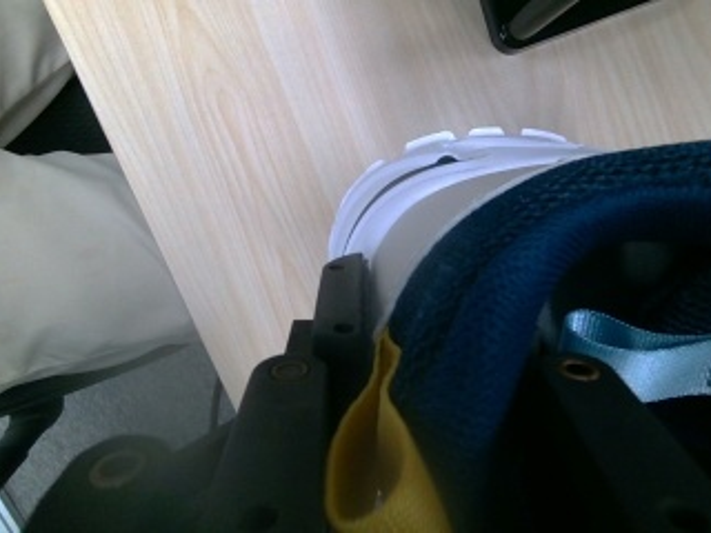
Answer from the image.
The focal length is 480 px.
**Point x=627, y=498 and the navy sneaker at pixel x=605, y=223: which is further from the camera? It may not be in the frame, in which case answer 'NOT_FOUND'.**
The navy sneaker at pixel x=605, y=223.

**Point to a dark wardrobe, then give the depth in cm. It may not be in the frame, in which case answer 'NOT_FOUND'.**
NOT_FOUND

